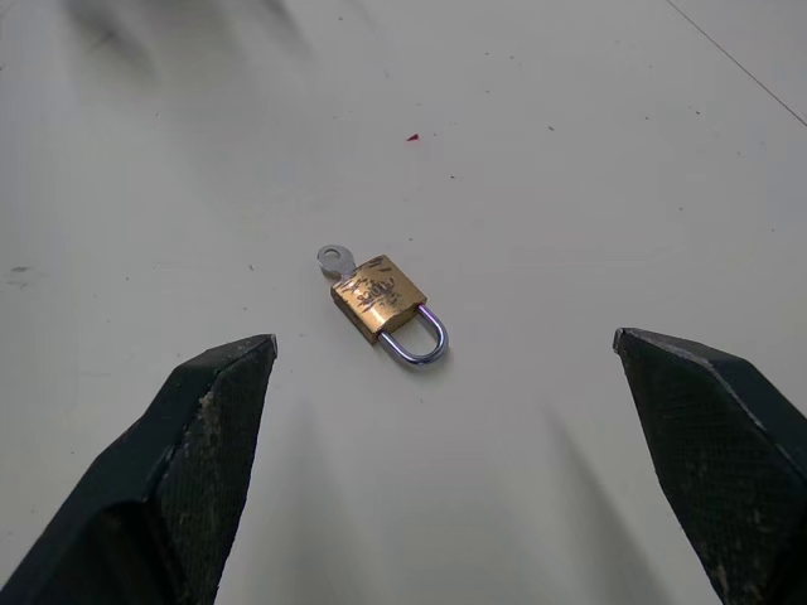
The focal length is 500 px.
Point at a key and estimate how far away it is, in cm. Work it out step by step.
Pixel: (334, 261)
Edge pixels: (319, 262), (354, 262)
Apparent size = 354 - 319 = 35 px
Real size: about 1.3 cm
Depth = focal length * real size / apparent size = 500 * 1.3 / 35 = 18.6 cm
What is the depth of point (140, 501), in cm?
5.5
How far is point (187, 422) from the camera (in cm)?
6.5
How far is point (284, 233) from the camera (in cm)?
18.3
